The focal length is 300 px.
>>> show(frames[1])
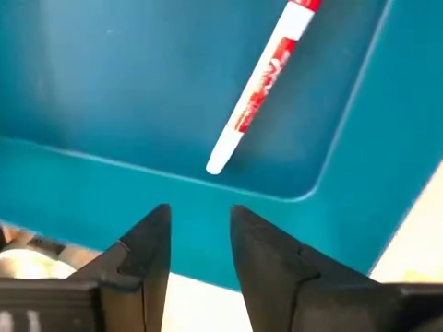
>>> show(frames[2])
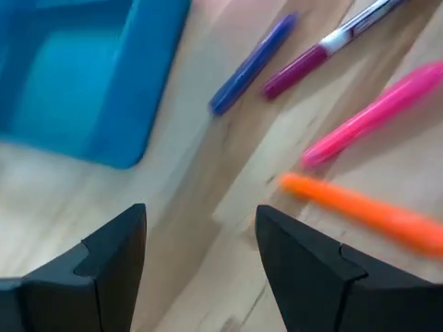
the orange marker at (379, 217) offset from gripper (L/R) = 9.2 cm right.
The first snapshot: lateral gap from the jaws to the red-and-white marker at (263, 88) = 2.9 cm right.
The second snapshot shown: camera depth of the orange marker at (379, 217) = 15.0 cm.
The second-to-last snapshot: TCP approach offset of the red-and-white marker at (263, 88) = 4.6 cm.
